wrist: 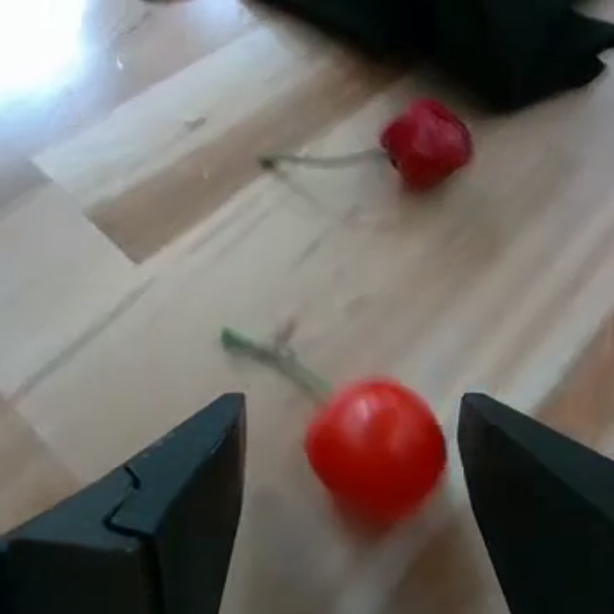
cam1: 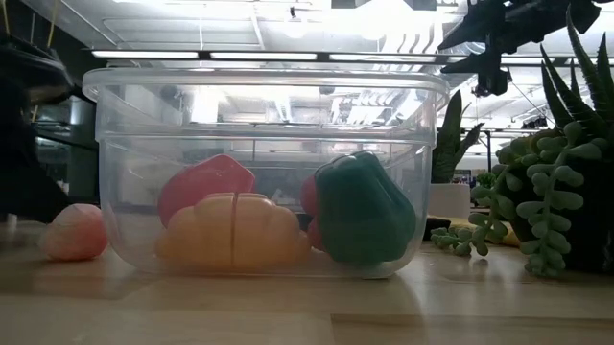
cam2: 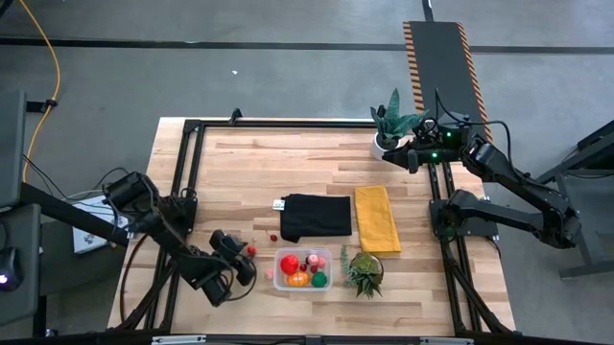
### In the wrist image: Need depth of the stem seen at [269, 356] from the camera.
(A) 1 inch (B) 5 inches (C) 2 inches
(B)

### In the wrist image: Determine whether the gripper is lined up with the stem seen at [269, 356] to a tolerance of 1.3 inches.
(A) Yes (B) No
(A)

